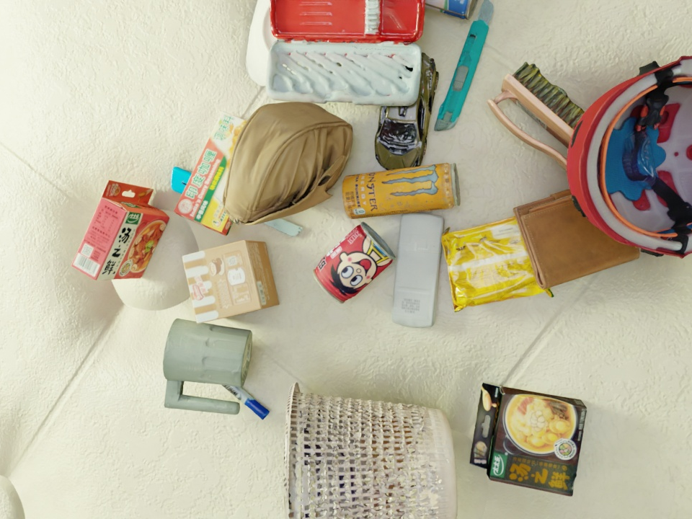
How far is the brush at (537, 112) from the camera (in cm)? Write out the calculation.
Edges: (489, 99), (565, 167)
Physical size across the line of sight ≈ 12.5 cm
Size in pixels = sqrt((565 - 489)^2 + (167 - 99)^2) = 102 px
Focal length ≈ 660 px
Distance from the camera = focal length * physical size / size in pixels = 660 * 12.5 / 102 = 80.9 cm
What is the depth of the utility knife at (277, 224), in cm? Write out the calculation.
Edges: (171, 177), (302, 229)
Physical size across the line of sight ≈ 19.7 cm
Size in pixels = sqrt((302 - 171)^2 + (229 - 177)^2) = 141 px
Distance from the camera = focal length * physical size / size in pixels = 660 * 19.7 / 141 = 92.2 cm
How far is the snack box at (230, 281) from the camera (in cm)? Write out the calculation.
Edges: (188, 290), (272, 269)
Physical size across the line of sight ≈ 11.6 cm
Size in pixels = sqrt((272 - 188)^2 + (290 - 269)^2) = 87 px
Distance from the camera = focal length * physical size / size in pixels = 660 * 11.6 / 87 = 88.0 cm
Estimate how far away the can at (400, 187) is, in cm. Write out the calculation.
Edges: (342, 198), (459, 184)
Physical size across the line of sight ≈ 15.0 cm
Size in pixels = sqrt((459 - 342)^2 + (198 - 184)^2) = 118 px
Distance from the camera = focal length * physical size / size in pixels = 660 * 15.0 / 118 = 83.9 cm
